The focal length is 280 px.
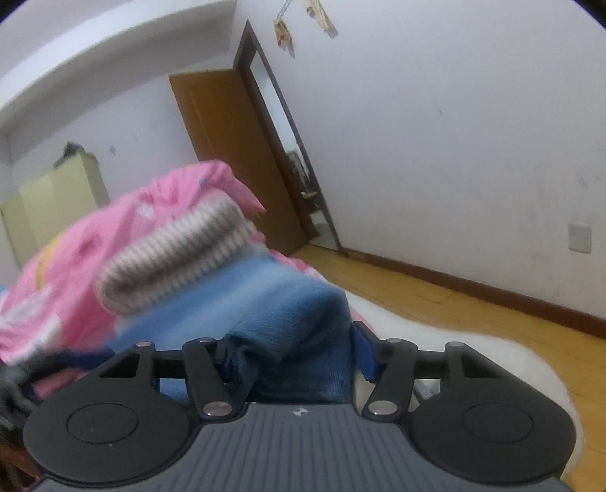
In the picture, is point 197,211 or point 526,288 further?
point 526,288

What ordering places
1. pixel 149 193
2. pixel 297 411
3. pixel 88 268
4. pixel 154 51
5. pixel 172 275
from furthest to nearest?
1. pixel 154 51
2. pixel 149 193
3. pixel 88 268
4. pixel 172 275
5. pixel 297 411

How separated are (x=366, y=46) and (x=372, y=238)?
1097 millimetres

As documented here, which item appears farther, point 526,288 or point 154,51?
point 154,51

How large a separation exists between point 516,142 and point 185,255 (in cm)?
90.6

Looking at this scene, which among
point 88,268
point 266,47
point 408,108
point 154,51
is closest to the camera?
point 88,268

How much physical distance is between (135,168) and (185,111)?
2.375 ft

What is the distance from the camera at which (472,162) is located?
80.7 cm

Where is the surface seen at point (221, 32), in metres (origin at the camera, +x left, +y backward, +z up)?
(0.839, -2.164, 2.383)

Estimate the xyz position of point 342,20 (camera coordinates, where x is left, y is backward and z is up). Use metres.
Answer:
(-0.186, -0.926, 1.084)

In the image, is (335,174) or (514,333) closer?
(514,333)

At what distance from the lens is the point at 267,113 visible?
254.1 centimetres

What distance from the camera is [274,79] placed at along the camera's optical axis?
70.77 inches

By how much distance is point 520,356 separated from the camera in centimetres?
18.7

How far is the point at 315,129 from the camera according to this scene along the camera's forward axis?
167.7 centimetres

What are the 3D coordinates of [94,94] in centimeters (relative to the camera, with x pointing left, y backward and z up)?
(211.4, -191.3, 169.1)

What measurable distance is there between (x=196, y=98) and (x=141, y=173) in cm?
86.4

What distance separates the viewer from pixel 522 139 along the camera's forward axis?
0.588m

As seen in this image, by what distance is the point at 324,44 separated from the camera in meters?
1.132

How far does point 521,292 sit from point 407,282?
68.3 centimetres

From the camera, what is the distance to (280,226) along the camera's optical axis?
106.07 inches

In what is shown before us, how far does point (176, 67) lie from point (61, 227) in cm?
189.6

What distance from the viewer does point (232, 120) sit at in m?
2.356
